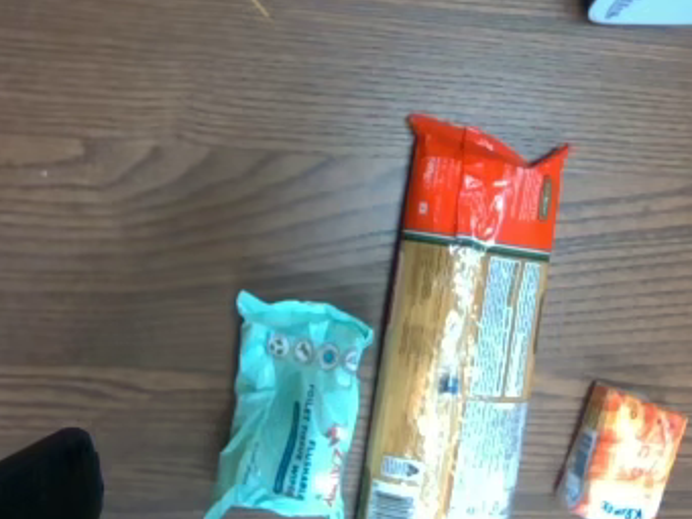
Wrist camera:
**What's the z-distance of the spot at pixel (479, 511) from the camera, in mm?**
Depth: 355 mm.

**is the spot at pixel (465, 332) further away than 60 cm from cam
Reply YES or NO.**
NO

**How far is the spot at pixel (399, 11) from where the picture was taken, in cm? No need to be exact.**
38 cm, roughly.

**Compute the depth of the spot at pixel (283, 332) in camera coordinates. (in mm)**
365 mm.

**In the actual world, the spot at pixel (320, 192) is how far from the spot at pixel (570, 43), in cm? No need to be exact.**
Best guess: 17 cm.

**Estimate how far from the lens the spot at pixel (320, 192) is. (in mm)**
Around 381 mm.

